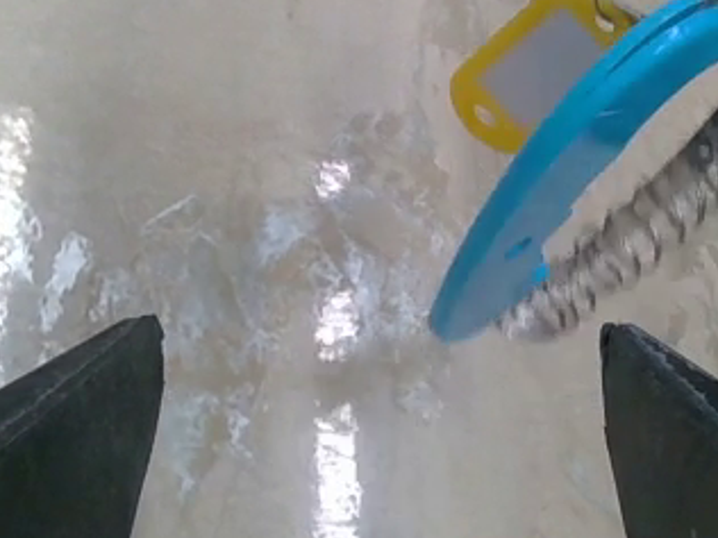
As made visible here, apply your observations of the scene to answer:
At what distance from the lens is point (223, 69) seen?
1.124ft

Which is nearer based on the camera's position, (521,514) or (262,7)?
(521,514)

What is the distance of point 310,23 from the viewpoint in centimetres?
36.1

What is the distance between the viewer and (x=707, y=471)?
3.75 inches

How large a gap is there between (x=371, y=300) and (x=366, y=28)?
12.0 cm

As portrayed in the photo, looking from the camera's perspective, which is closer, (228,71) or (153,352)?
(153,352)

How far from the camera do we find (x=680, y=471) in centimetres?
10.5

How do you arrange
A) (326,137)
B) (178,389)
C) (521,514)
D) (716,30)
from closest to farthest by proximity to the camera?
(716,30), (178,389), (521,514), (326,137)

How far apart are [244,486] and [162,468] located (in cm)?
2.7

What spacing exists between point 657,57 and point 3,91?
0.255 m

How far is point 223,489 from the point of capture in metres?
0.296

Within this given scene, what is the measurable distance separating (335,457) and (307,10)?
0.180 m

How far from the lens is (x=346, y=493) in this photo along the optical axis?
1.011ft

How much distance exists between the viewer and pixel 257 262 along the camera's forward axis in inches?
12.72

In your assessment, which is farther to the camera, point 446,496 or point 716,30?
point 446,496

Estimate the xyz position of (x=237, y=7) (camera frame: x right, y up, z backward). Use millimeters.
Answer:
(-49, 105, -353)

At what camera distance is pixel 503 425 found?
13.18 inches

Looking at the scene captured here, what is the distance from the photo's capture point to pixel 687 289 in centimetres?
38.4

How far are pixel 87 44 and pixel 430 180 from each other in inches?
5.52

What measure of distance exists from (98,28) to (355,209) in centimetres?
11.7

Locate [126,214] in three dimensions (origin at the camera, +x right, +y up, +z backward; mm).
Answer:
(-80, 19, -313)

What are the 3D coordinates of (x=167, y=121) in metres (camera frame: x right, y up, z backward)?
(-0.070, 0.055, -0.328)

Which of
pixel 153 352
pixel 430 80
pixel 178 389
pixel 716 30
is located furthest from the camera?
pixel 430 80
